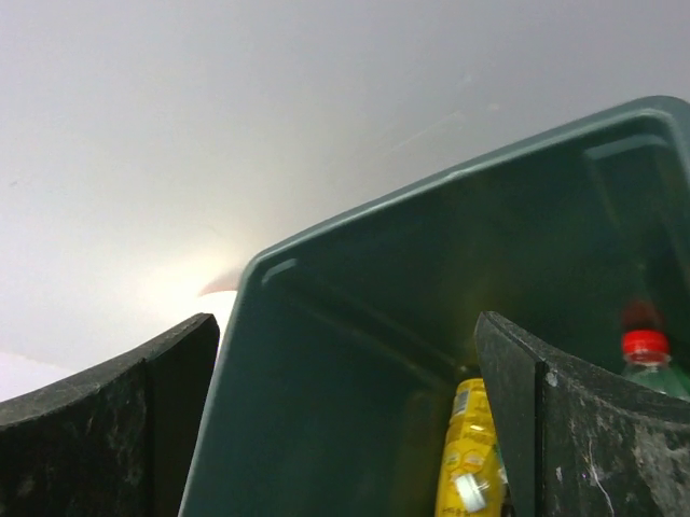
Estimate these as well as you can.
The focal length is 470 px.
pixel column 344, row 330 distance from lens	42.7 cm
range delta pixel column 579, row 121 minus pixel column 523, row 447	12.6 cm
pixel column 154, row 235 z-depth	54.1 cm
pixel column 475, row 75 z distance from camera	34.7 cm
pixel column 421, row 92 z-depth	36.3 cm
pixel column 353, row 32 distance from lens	33.1 cm
